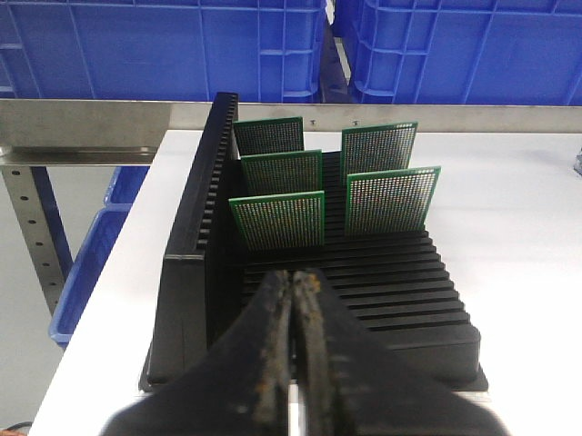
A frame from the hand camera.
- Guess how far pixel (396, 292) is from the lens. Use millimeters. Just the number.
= 296
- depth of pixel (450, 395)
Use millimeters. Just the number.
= 63
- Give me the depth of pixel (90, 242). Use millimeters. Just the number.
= 890
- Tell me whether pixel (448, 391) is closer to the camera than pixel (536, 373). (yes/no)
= yes
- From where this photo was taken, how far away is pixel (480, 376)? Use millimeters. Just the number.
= 276
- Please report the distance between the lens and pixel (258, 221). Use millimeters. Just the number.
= 299
